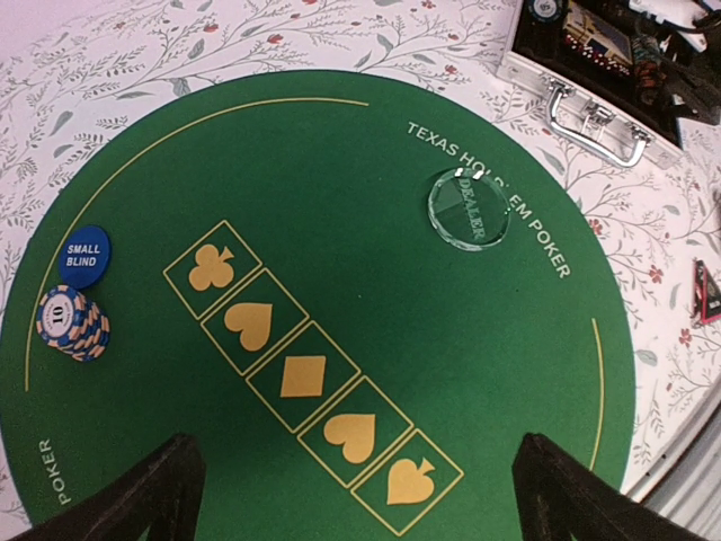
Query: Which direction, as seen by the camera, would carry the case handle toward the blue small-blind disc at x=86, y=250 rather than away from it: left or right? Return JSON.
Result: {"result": "left"}
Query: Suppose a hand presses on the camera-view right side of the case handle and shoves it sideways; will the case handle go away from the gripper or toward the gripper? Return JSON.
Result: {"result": "toward the gripper"}
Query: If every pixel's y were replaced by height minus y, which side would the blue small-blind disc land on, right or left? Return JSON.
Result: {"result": "left"}
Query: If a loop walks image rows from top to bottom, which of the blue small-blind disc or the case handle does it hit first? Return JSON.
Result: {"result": "the case handle"}
